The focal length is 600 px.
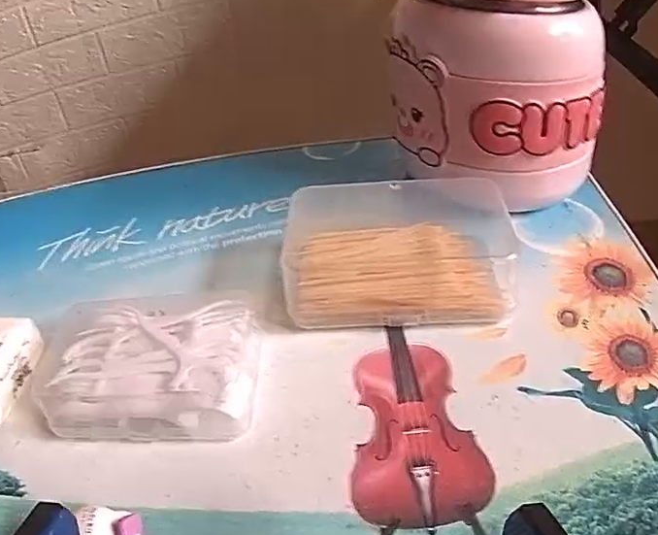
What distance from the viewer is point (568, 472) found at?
17.1 cm

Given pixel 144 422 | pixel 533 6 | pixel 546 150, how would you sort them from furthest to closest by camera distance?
pixel 546 150, pixel 533 6, pixel 144 422

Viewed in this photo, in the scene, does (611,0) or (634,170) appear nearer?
(611,0)

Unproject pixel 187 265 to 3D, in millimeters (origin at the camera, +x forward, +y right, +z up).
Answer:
(278, -67, 2)

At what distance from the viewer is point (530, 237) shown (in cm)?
26.9

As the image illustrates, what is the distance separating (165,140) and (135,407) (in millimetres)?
768

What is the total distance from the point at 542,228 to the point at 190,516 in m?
0.203

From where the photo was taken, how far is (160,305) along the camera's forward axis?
0.222m

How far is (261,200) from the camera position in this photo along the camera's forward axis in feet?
1.034

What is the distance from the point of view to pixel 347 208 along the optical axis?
25.6 cm

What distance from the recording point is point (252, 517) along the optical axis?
17.1 cm

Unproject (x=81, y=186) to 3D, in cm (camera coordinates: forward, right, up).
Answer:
(36.1, -16.0, 5.6)

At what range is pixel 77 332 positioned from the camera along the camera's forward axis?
218 millimetres

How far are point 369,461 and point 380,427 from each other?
0.56 inches

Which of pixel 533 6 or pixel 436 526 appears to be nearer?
pixel 436 526

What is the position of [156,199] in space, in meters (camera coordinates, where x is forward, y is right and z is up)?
(0.333, -0.099, 0.041)

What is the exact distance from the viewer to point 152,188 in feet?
1.121

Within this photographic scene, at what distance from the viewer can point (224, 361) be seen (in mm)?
197

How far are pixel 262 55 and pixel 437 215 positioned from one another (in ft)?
2.099

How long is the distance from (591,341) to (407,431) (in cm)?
8.5

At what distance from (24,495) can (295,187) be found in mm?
209

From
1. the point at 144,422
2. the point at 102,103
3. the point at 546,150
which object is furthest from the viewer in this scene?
the point at 102,103
